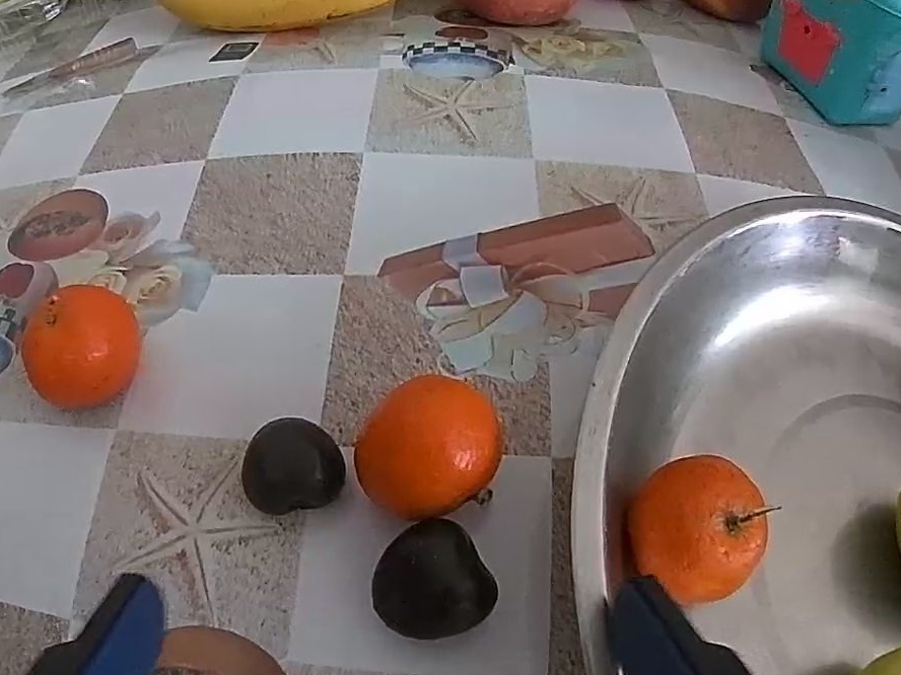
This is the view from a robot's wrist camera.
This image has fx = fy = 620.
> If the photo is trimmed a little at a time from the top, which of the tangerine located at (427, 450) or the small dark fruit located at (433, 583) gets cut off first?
The tangerine.
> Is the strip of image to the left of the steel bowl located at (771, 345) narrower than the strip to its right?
No.
